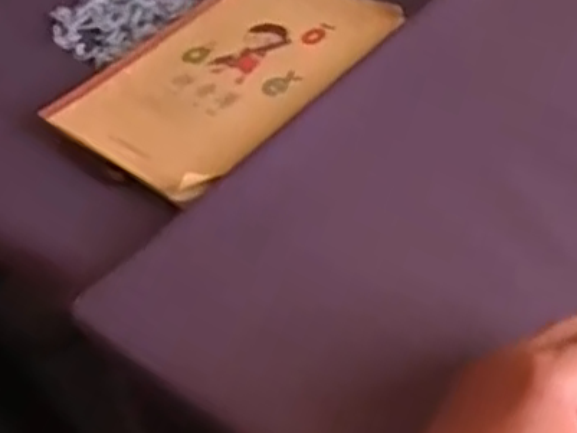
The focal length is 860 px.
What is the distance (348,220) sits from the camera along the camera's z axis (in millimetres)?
466

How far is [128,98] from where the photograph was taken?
59.0 centimetres

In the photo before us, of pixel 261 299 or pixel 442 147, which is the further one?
pixel 442 147

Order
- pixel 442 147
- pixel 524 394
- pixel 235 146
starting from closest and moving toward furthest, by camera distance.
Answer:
pixel 524 394 < pixel 442 147 < pixel 235 146

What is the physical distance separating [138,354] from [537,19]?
0.34 metres

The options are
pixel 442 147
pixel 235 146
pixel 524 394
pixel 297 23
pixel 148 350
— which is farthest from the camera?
pixel 297 23

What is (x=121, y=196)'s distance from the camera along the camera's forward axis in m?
0.55

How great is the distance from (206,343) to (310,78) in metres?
0.23

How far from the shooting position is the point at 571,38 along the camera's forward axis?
1.759 feet

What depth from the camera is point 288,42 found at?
60.6cm

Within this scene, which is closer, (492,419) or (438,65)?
(492,419)

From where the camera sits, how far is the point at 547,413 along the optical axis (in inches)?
11.64

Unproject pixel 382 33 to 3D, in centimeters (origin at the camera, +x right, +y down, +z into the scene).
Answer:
(6.5, -12.7, 59.4)

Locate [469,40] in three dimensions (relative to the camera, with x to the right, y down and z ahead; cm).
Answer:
(11.6, -11.3, 54.5)

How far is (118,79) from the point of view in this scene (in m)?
0.61

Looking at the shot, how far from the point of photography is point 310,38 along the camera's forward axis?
605 mm

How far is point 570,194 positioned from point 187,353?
0.23m

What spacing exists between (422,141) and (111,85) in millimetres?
227

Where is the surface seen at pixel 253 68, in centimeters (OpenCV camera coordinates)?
(-2.3, -10.1, 59.3)

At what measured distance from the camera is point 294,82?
0.57m

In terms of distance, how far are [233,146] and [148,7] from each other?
0.616ft

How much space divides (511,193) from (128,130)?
0.25 m
